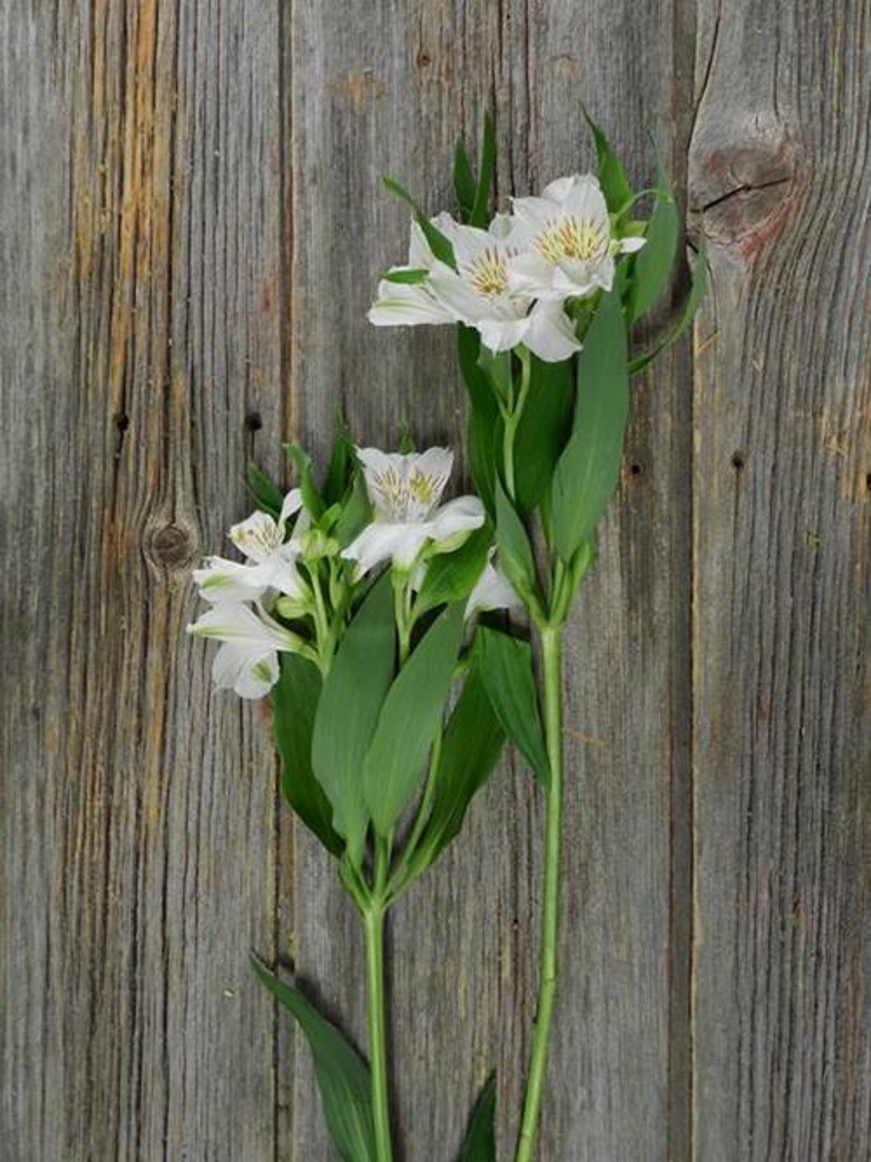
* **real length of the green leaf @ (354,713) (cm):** 9.5
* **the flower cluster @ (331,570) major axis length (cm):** 10.1
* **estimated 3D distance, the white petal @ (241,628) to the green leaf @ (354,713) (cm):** 4.6
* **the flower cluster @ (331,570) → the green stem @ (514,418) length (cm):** 7.8
